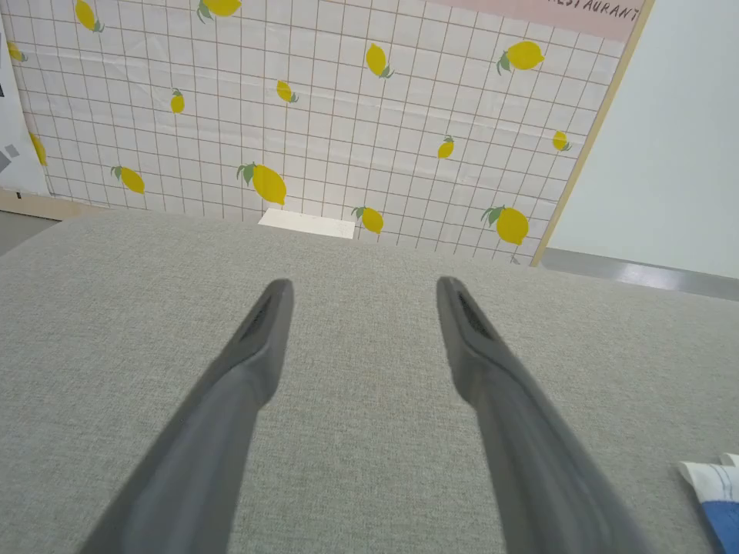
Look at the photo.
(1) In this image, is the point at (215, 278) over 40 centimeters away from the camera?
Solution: no
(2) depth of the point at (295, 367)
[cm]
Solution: roughly 24.5 centimeters
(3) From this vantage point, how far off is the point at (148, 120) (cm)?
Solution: roughly 80.7 centimeters
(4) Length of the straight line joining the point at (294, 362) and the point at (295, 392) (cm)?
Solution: roughly 2.4 centimeters
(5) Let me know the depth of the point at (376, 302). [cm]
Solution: roughly 31.7 centimeters
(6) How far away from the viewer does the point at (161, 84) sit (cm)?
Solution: roughly 76.5 centimeters
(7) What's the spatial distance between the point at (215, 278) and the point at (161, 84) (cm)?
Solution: roughly 68.8 centimeters
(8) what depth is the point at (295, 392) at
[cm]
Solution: roughly 22.9 centimeters
